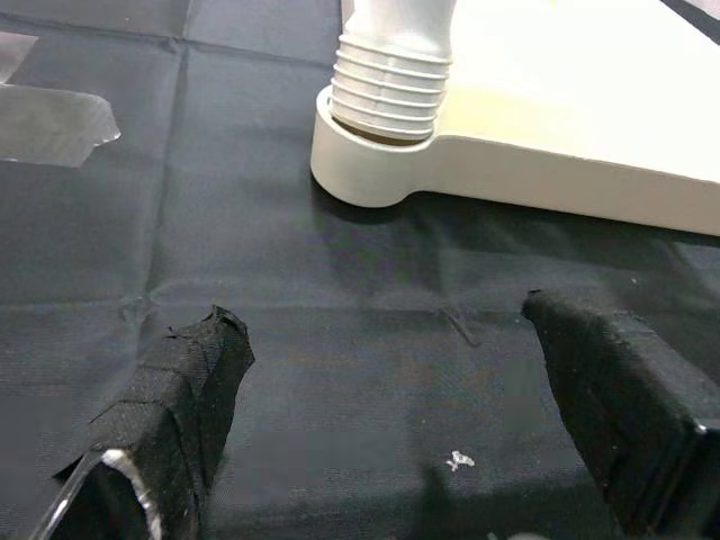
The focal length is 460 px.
the depth at point (x=480, y=335)? Tell me briefly.

The camera is separated from point (x=480, y=335) by 8 inches.

What's the length of the vector from point (x=648, y=275) to point (x=371, y=304)? Tell me briefly.

A straight line from point (x=648, y=275) to point (x=371, y=304) would be 7 inches long.

Between point (x=84, y=176) and point (x=648, y=275), which is further from where the shot was taken? Tell me briefly.

Of point (x=648, y=275) and point (x=84, y=176), the camera is farther from point (x=648, y=275).

